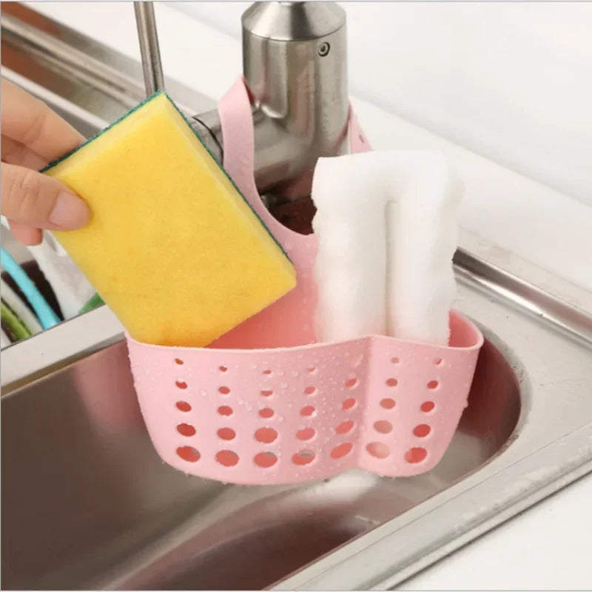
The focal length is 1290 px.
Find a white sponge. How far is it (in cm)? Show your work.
Position in the image: (385, 245)
Edges: (383, 334), (388, 152)
Size in the image = √((388 - 383)² + (334 - 152)²) = 182 px
Real size ≈ 8.5 cm
Distance from the camera = focal length · real size / size in the image = 1290 · 8.5 / 182 = 60.2 cm
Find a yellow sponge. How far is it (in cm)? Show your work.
Position in the image: (168, 231)
Edges: (101, 133), (232, 326)
Size in the image = √((232 - 101)² + (326 - 133)²) = 233 px
Real size ≈ 10.7 cm
Distance from the camera = focal length · real size / size in the image = 1290 · 10.7 / 233 = 59.2 cm
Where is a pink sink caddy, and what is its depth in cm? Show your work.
Position in the image: (299, 378)
Edges: (127, 340), (444, 449)
Size in the image = √((444 - 127)² + (449 - 340)²) = 335 px
Real size ≈ 16.7 cm
Distance from the camera = focal length · real size / size in the image = 1290 · 16.7 / 335 = 64.3 cm
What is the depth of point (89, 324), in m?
0.696
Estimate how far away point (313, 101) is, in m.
0.656
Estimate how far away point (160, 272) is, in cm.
60.0
